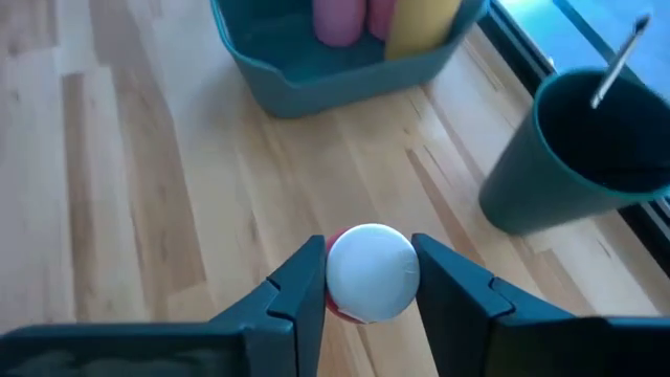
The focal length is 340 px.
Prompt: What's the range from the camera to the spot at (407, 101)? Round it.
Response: About 0.31 m

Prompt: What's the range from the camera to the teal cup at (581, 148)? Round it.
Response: About 0.22 m

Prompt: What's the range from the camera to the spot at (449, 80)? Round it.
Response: About 0.32 m

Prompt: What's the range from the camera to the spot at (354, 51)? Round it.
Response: About 0.33 m

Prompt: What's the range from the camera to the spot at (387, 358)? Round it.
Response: About 0.22 m

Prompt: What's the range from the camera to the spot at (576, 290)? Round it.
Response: About 0.25 m

